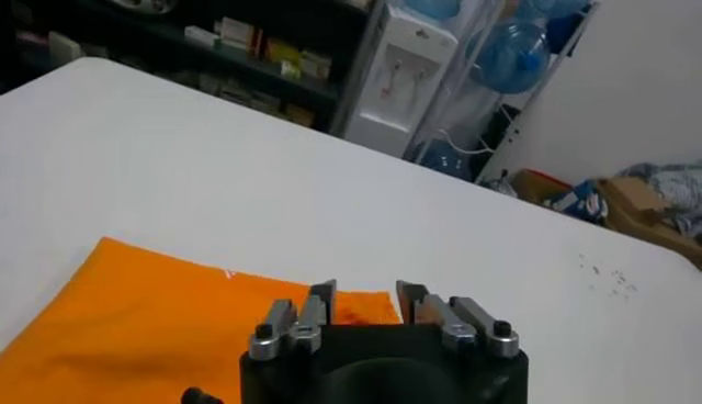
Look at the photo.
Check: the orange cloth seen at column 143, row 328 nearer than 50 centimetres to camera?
Yep
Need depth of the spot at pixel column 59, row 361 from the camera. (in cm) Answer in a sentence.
Measured from the camera, the spot at pixel column 59, row 361 is 23.4 centimetres away.
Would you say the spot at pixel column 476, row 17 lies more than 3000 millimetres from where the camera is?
Nope
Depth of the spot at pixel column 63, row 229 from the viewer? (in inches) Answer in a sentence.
From where the picture was taken, the spot at pixel column 63, row 229 is about 12.3 inches away.
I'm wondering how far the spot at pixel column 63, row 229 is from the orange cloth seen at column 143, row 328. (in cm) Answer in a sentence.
The direct distance between the orange cloth seen at column 143, row 328 and the spot at pixel column 63, row 229 works out to 12.8 centimetres.
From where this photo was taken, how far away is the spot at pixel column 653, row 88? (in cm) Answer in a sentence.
The z-distance from the camera to the spot at pixel column 653, row 88 is 184.0 centimetres.
